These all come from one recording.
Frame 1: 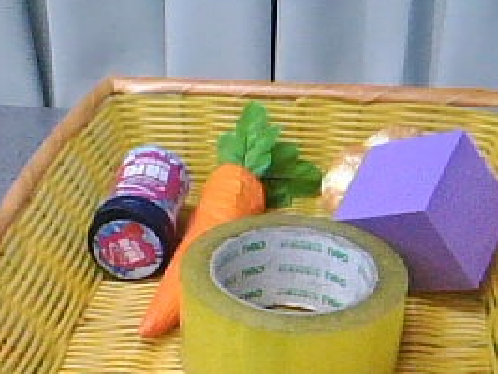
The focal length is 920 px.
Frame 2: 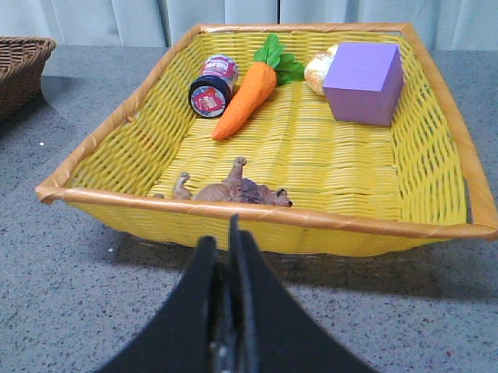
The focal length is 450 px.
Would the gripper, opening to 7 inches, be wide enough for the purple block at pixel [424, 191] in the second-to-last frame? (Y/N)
Y
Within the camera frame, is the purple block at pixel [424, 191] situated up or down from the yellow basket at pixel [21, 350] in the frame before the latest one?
up
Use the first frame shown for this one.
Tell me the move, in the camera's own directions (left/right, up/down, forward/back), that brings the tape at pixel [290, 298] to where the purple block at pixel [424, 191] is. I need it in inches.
right 2.5 inches, up 2.2 inches, back 1.5 inches
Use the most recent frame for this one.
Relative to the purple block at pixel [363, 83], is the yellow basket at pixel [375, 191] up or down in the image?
down
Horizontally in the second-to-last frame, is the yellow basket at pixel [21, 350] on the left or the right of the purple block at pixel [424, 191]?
left
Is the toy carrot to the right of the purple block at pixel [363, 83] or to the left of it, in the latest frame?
left
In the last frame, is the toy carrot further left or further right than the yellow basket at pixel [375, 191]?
left
